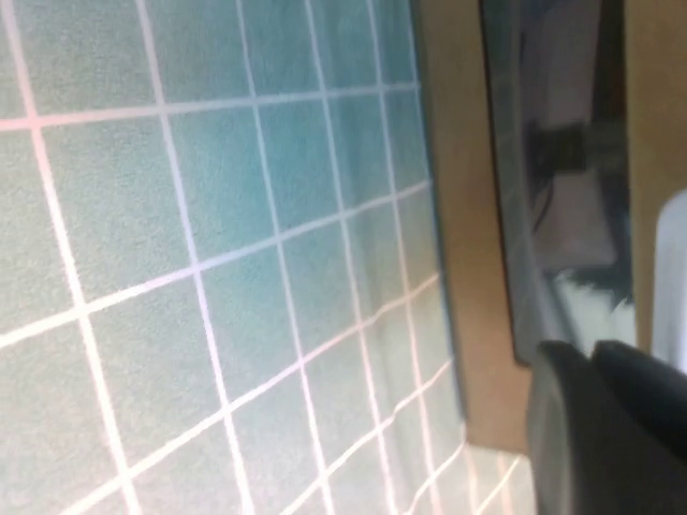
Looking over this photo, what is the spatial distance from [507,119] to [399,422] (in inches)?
5.68

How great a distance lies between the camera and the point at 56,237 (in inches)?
6.44

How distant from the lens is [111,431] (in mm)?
176

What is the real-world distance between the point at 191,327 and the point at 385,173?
131mm

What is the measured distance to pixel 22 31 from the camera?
156 mm

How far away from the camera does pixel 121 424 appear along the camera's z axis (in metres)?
0.18

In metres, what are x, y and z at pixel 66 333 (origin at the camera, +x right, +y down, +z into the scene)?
(-0.068, 0.017, 0.166)

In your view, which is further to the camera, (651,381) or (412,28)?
(412,28)

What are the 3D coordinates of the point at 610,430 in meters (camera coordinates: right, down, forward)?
(0.035, 0.021, 0.082)

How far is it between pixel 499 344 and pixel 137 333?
191 millimetres

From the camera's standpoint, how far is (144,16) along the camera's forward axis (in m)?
0.18

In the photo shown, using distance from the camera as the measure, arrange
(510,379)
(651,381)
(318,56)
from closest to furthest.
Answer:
1. (651,381)
2. (318,56)
3. (510,379)

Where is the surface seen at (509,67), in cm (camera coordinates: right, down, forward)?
(7.4, -8.4, 27.6)

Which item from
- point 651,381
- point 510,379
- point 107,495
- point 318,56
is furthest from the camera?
point 510,379

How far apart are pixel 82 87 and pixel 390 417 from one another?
0.19 metres

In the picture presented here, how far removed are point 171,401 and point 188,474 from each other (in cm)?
2.4

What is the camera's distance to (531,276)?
0.30 metres

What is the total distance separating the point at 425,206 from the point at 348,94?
0.08 meters

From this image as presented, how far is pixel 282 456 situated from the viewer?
0.763 feet

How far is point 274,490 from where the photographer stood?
0.23 metres

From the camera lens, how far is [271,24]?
229mm

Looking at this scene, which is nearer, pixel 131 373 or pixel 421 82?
pixel 131 373

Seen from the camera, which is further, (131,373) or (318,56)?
(318,56)
